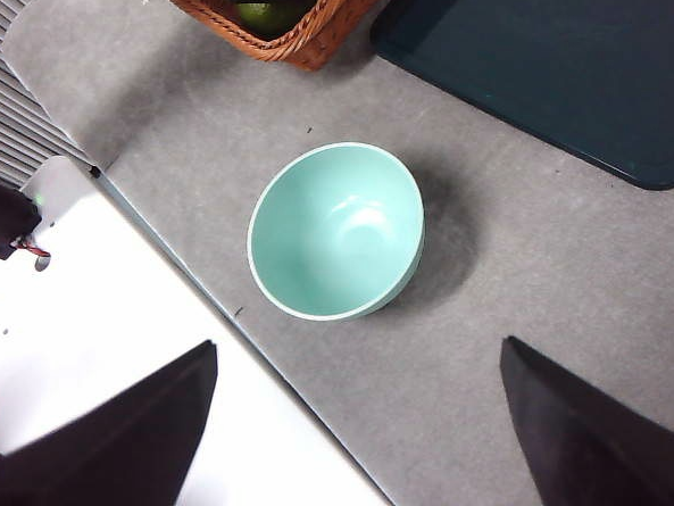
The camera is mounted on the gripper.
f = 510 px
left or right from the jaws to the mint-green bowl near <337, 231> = left
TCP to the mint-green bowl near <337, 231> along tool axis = 0.251 metres
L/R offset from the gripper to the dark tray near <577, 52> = 0.154 metres right
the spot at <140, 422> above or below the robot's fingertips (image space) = below
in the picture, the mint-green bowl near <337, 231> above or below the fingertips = above
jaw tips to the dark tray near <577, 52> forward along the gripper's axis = 0.280 metres
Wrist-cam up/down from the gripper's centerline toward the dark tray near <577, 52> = up
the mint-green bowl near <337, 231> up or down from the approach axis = down
